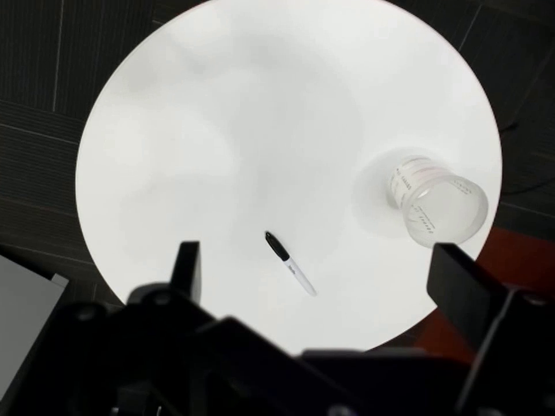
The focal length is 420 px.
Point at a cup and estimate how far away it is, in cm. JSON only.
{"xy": [441, 203], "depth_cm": 51.8}
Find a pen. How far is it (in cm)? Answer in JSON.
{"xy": [291, 264], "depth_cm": 65.7}
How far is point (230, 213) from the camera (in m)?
0.621
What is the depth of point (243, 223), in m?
0.628
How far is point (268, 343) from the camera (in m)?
0.090
